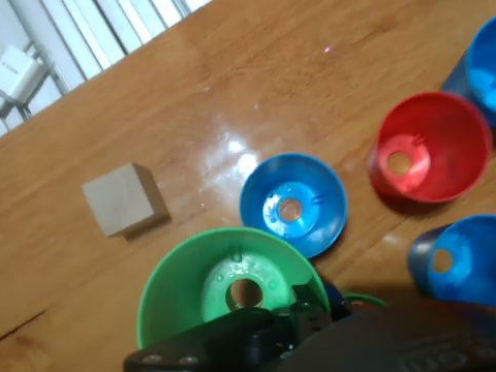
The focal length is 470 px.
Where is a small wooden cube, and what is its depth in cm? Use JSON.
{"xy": [124, 199], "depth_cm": 38.7}
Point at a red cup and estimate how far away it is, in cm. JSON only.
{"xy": [434, 127], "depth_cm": 37.9}
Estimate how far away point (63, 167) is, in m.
0.448
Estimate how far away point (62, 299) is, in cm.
44.1
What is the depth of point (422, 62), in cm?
41.9
